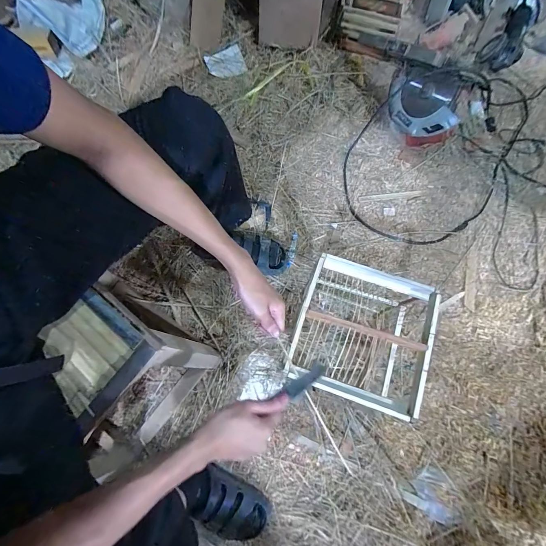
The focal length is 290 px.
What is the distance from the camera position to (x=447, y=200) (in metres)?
0.898

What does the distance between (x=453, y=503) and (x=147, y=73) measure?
5.120 ft

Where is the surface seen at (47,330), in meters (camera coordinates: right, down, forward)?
(-0.369, 0.093, 0.481)

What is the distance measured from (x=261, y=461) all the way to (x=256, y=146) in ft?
3.025

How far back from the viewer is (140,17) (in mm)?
1002

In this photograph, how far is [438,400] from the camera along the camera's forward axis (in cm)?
76.7

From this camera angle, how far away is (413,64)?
31.12 inches

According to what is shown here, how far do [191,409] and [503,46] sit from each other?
148.1 centimetres

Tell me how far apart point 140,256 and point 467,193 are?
1.027 metres

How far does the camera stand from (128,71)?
3.254 feet

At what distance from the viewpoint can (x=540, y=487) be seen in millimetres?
699

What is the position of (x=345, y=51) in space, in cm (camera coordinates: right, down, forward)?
(26.0, -78.9, 98.8)

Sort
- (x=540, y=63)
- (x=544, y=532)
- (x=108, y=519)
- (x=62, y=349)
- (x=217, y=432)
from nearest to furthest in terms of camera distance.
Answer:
(x=108, y=519) < (x=217, y=432) < (x=62, y=349) < (x=544, y=532) < (x=540, y=63)

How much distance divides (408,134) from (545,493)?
1.010 m

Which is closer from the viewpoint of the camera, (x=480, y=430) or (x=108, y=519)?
(x=108, y=519)

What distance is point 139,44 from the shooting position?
3.277ft

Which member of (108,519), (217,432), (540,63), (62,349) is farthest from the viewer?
(540,63)

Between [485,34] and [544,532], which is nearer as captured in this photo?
[544,532]

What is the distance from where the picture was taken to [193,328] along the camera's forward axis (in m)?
0.802

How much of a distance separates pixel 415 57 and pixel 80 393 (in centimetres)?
110.1

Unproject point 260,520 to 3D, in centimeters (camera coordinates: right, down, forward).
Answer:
(-2.8, 56.9, 67.9)

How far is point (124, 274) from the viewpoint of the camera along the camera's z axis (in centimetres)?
82.1

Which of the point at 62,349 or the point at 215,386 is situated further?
the point at 215,386
